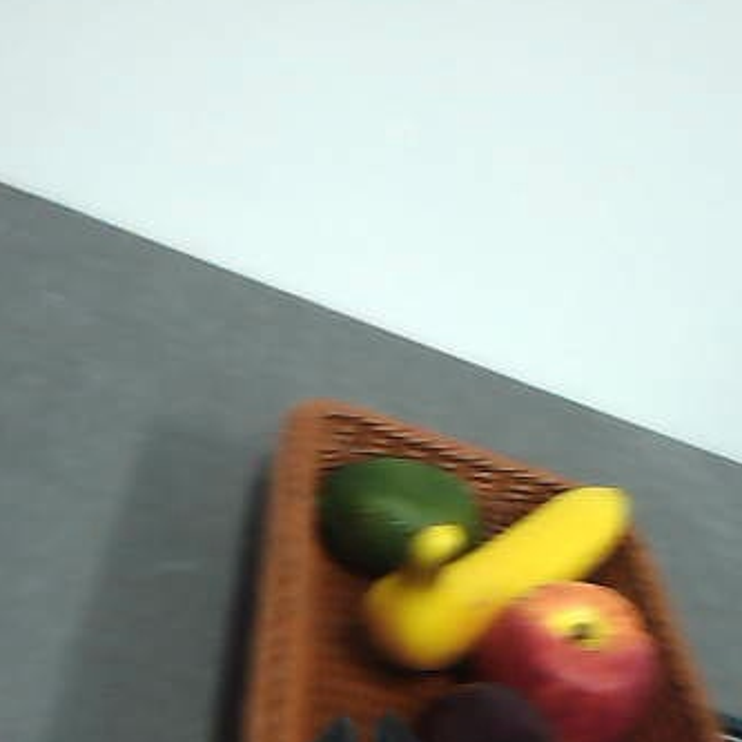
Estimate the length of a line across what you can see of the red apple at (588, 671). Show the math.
Actual size ~ 6.4 cm
Edges: (515, 605), (640, 717)
Size in pixels = sqrt((640 - 515)**2 + (717 - 605)**2) = 168 px
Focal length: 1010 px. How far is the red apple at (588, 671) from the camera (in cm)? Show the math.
Distance from the camera = focal length * actual size / size in pixels = 1010 * 6.4 / 168 = 38.5 cm
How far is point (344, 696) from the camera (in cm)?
41.1
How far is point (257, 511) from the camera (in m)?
0.513
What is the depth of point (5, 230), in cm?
66.4
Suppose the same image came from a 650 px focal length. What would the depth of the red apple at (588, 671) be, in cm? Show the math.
Distance from the camera = focal length * actual size / size in pixels = 650 * 6.4 / 168 = 24.8 cm
